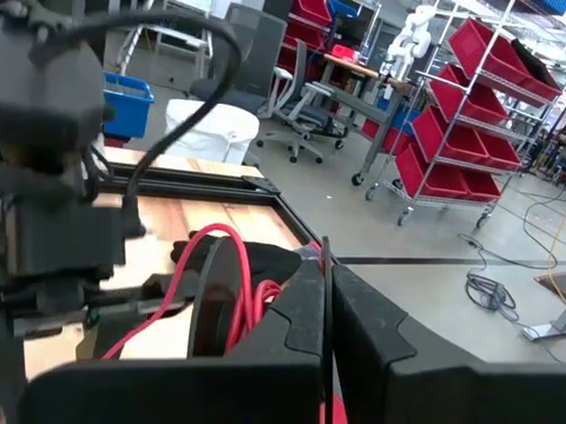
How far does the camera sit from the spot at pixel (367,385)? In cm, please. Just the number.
6.9
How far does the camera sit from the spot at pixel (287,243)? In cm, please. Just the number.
60.5
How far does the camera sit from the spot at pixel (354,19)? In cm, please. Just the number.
430.2
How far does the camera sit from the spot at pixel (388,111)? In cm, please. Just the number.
331.9
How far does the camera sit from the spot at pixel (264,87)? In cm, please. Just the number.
283.8
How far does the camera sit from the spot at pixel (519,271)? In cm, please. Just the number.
292.9
